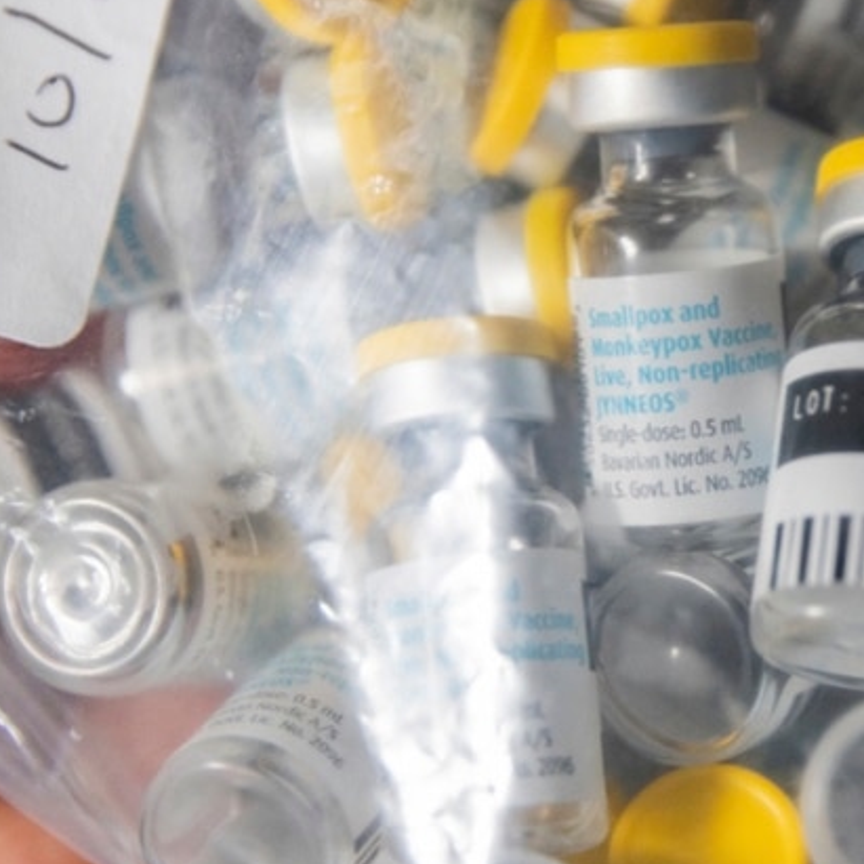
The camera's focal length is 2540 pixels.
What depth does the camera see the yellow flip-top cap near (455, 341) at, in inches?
7.1 inches
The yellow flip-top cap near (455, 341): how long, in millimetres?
14 millimetres
